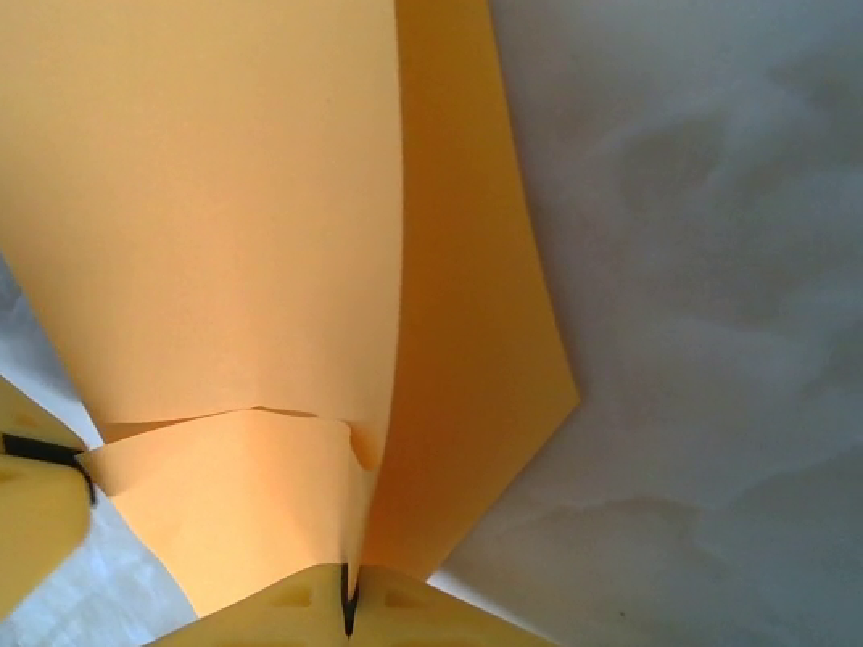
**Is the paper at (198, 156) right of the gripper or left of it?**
Should be left.

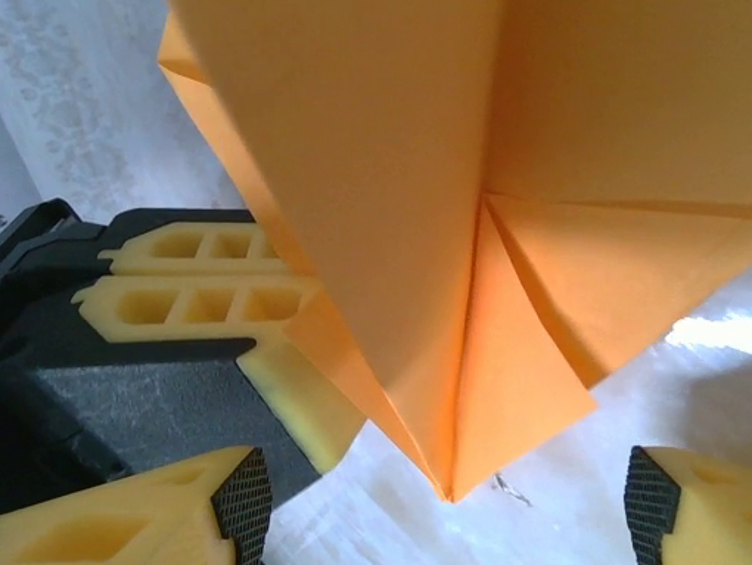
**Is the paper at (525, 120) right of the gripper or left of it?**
Should be right.

